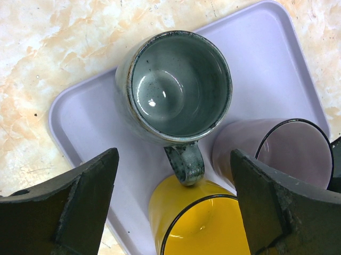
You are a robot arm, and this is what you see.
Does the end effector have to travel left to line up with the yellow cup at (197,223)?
No
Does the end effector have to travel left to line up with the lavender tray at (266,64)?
No
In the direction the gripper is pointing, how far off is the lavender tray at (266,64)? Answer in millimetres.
153 millimetres
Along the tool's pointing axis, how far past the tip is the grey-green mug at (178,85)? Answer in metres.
0.097 metres
